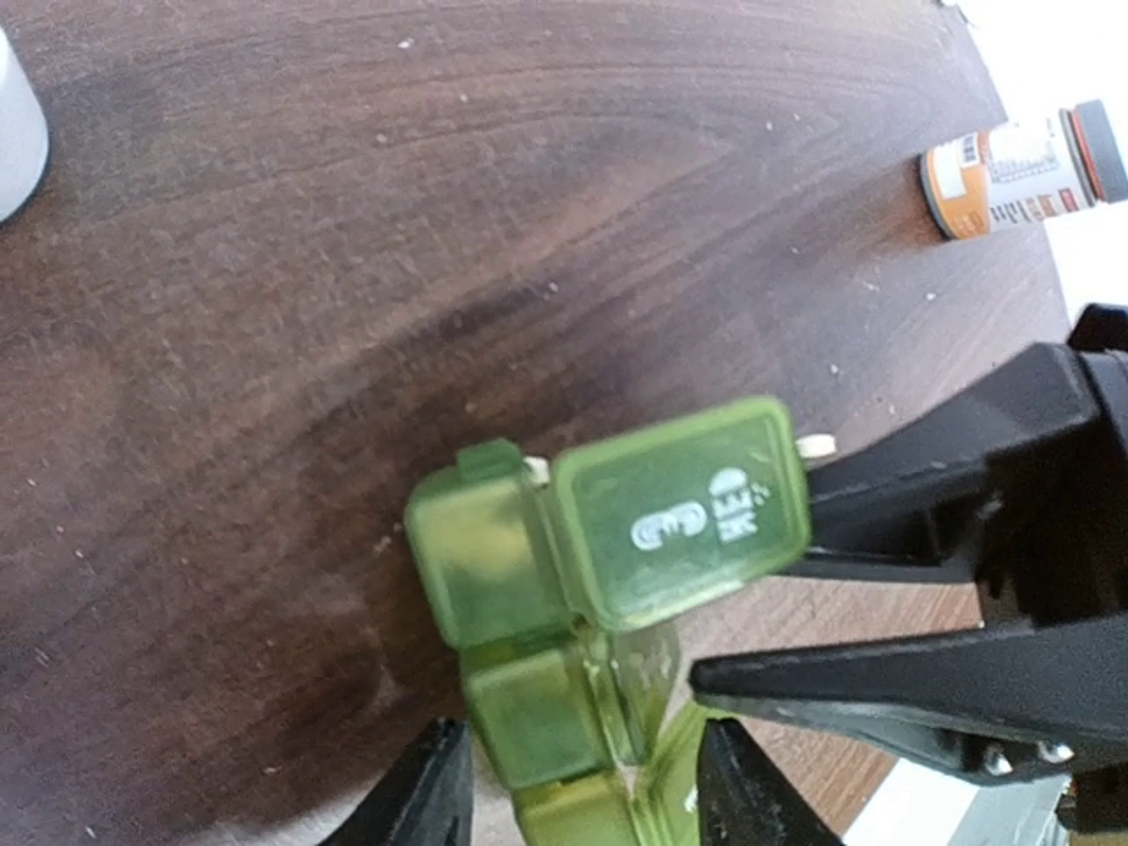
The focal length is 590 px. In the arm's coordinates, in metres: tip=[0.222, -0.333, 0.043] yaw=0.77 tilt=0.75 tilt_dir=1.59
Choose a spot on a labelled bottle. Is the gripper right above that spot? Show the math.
Labelled bottle: at (1028, 171)
Going straight down, the gripper lands at: (586, 748)
Error right in the image ≈ 0.226 m
Error up in the image ≈ 0.188 m
Image right, in the arm's axes = (cos(yaw), sin(yaw)) = (cos(0.77), sin(0.77)) = (0.718, 0.696)
Image up, in the arm's axes = (-sin(yaw), cos(yaw)) = (-0.696, 0.718)
Move = error right × image right + error up × image up = 0.226 × (0.718, 0.696) + 0.188 × (-0.696, 0.718) = (0.031, 0.292) m
Goal = tip + move = (0.222, -0.333) + (0.031, 0.292) = (0.253, -0.041) m
Length of the move = √(0.031² + 0.292²) = 0.294 m
Lined up (within 0.02 m)? 0.294 ≥ 0.02, so no
